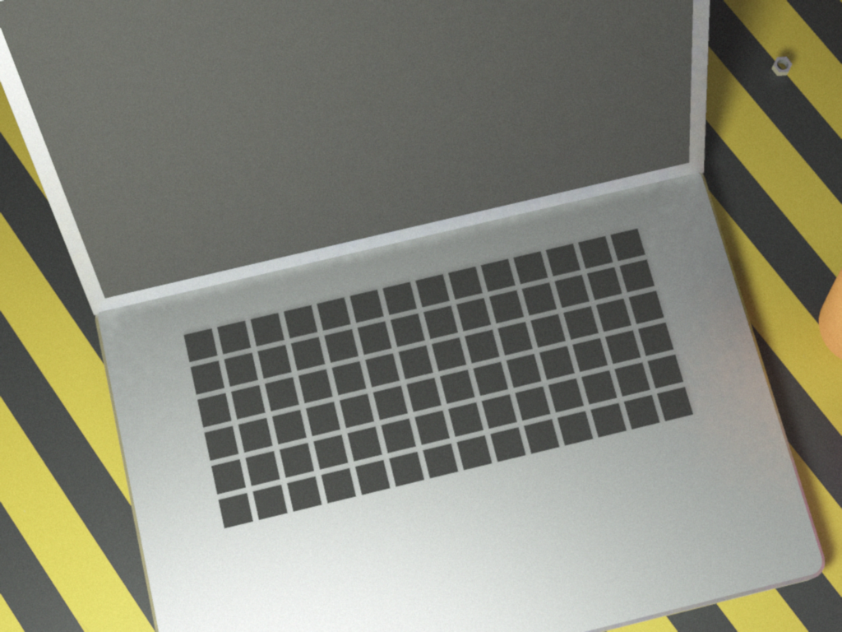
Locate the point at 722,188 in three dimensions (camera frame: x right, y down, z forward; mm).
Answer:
(175, -74, 889)

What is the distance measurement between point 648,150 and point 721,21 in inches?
4.57

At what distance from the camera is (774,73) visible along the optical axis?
908mm

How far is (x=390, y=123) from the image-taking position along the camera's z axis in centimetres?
80.3

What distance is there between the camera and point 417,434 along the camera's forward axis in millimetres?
837

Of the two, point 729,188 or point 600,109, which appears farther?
point 729,188

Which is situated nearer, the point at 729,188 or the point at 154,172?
the point at 154,172

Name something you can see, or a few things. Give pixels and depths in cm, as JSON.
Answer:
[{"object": "laptop", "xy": [412, 309], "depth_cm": 85.6}]

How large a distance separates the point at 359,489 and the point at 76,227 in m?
0.206

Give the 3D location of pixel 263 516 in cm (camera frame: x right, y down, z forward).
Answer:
(-8.5, 10.8, 82.4)

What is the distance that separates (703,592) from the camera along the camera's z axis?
81.4 cm

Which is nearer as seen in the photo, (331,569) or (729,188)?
(331,569)

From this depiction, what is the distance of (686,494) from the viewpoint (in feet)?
2.716

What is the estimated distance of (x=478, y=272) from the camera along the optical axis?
33.95 inches

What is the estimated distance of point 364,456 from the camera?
2.733 ft

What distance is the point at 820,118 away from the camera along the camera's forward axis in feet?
2.954

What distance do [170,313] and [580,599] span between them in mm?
275

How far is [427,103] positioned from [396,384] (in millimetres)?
157
